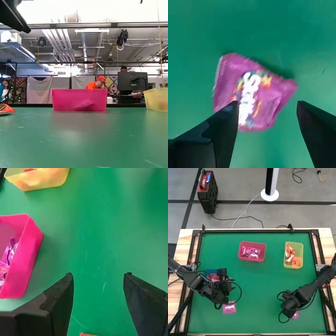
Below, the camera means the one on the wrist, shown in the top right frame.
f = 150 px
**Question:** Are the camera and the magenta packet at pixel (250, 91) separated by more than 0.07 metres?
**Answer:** yes

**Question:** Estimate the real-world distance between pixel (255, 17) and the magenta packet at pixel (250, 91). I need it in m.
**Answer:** 0.061 metres

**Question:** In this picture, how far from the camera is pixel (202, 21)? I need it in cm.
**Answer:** 12.5 centimetres

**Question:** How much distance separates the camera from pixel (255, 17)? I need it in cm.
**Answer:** 11.7 centimetres

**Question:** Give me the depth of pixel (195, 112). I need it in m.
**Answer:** 0.178 metres

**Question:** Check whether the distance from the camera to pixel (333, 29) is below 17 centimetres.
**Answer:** yes

